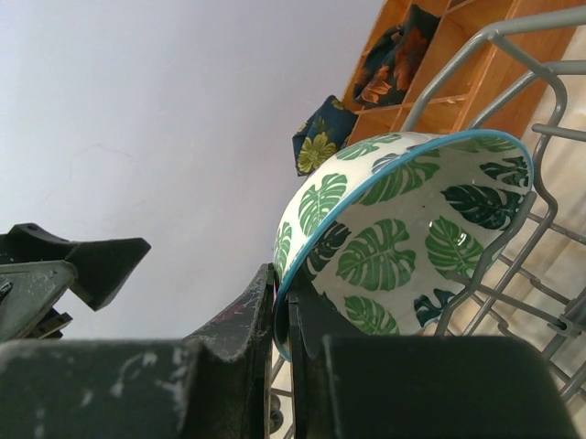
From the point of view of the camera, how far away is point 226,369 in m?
0.043

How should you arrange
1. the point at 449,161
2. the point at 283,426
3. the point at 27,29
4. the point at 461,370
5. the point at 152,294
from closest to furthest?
the point at 461,370, the point at 449,161, the point at 283,426, the point at 27,29, the point at 152,294

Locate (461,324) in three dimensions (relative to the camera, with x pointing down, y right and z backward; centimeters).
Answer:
(6.5, 10.9, -22.9)

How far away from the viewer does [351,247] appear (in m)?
0.175

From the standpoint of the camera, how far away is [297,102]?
561 millimetres

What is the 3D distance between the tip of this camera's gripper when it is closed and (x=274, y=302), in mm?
30

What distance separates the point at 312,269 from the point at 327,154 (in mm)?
255

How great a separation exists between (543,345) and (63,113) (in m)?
0.622

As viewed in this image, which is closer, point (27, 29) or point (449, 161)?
point (449, 161)

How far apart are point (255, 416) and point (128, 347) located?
0.171 ft

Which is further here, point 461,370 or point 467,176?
point 467,176

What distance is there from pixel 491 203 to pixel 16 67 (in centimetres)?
61.0

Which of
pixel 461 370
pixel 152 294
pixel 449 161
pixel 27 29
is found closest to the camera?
pixel 461 370

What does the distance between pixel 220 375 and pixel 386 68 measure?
0.311 meters

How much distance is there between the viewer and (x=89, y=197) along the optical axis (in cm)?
58.8

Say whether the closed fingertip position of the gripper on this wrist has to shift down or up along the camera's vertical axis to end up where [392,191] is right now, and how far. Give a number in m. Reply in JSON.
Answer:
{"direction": "up", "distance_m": 0.034}

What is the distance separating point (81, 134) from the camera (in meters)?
0.543

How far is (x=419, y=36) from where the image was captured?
0.292 metres

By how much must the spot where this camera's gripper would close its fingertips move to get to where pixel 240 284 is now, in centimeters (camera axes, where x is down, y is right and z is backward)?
(10.3, -10.0, -55.8)

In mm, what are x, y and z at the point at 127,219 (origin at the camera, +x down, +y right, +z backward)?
(-6, -285, -616)

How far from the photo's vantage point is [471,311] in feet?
0.744

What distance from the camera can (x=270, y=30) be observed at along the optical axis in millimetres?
511

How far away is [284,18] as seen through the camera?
506mm

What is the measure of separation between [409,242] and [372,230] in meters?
0.021

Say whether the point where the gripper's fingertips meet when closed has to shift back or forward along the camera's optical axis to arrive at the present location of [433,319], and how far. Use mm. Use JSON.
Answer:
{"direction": "forward", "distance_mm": 27}

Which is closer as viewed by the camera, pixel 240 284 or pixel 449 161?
pixel 449 161

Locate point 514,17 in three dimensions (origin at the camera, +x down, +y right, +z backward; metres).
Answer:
(-0.125, 0.135, -0.216)
